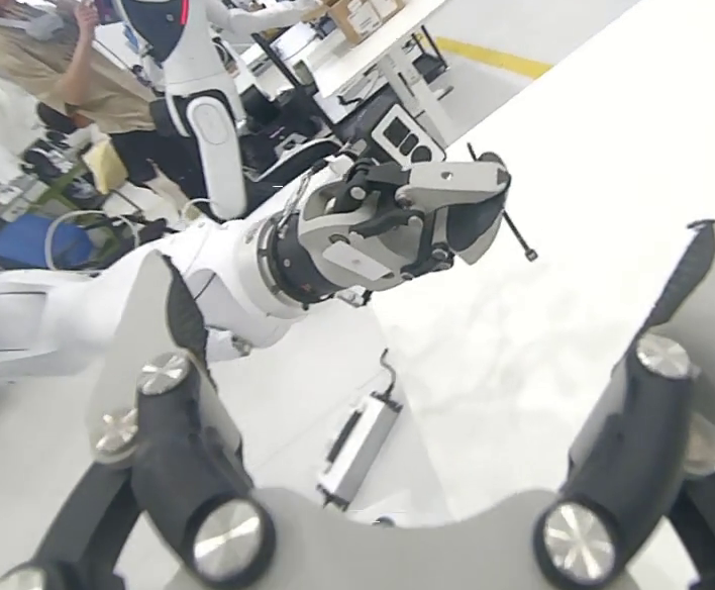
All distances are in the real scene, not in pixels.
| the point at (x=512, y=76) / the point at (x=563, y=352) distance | 75.5 inches. |
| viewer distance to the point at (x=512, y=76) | 73.2 inches. |
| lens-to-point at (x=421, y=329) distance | 17.9 inches. |
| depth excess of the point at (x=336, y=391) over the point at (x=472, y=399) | 48.8 inches. |
